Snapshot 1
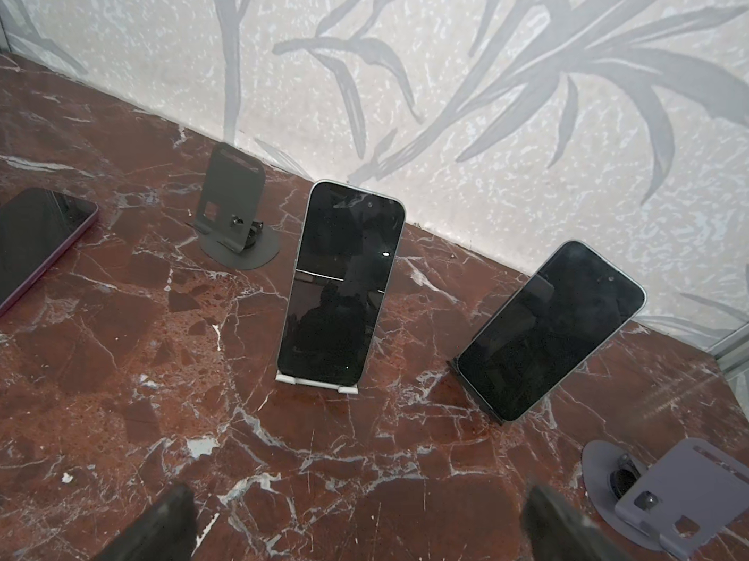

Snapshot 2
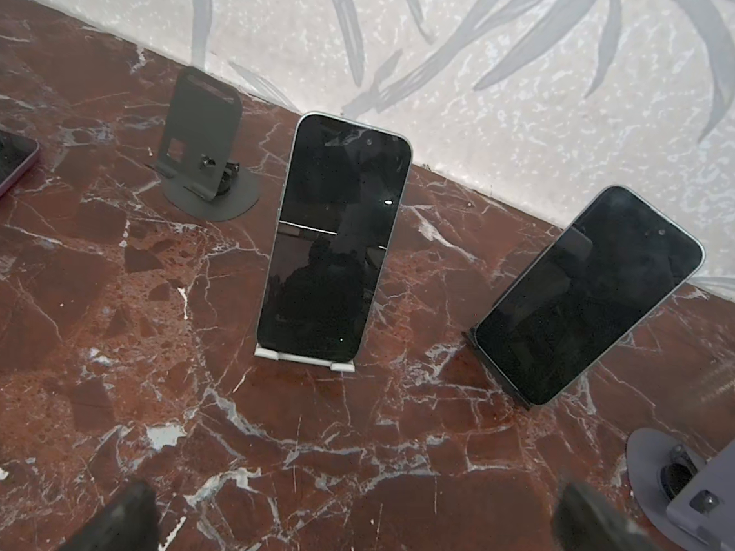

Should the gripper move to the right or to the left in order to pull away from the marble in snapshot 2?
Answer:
right
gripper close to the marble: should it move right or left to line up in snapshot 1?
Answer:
left
